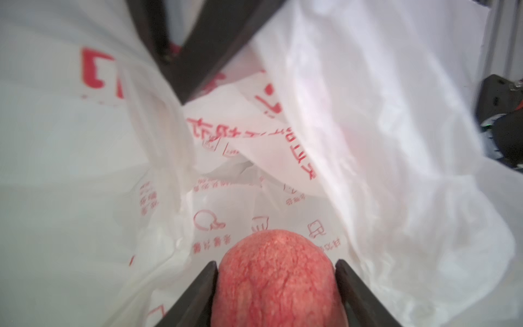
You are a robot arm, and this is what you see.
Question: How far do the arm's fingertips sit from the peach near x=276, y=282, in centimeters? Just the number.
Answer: 2.5

